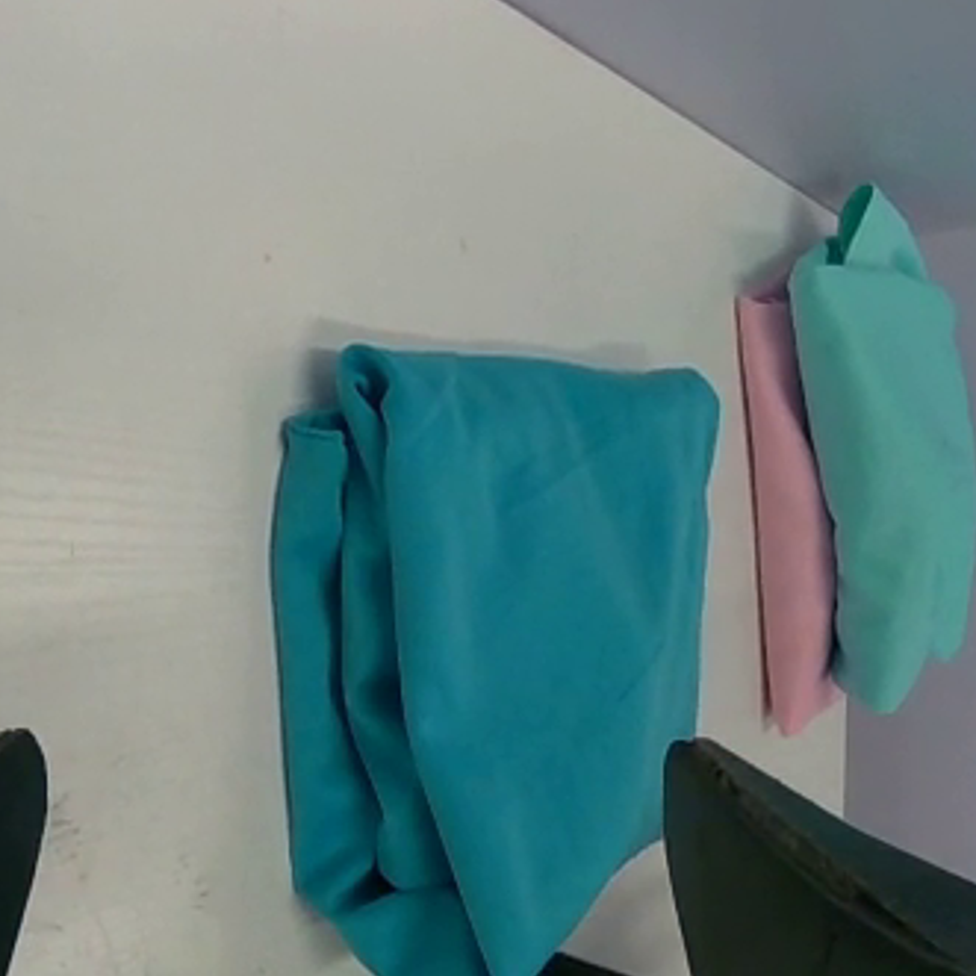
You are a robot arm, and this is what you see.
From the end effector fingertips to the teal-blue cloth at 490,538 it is 8.2 in.
